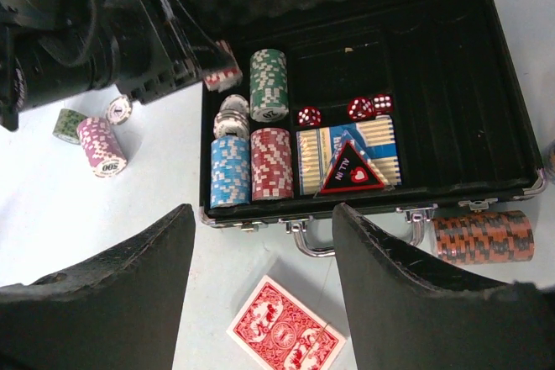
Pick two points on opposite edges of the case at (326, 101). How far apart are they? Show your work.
True size ≈ 29.8 cm
Opposite edges: (202, 117), (516, 79)
Apparent size = √((516 − 202)² + (117 − 79)²) = 316 px
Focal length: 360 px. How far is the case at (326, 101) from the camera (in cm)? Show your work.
Depth = focal length × true size ÷ apparent size = 360 × 29.8 ÷ 316 = 33.9 cm
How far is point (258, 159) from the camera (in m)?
0.344
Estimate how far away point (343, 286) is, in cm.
12.8
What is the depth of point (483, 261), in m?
0.280
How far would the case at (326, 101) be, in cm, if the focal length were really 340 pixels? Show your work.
Depth = focal length × true size ÷ apparent size = 340 × 29.8 ÷ 316 = 32.1 cm
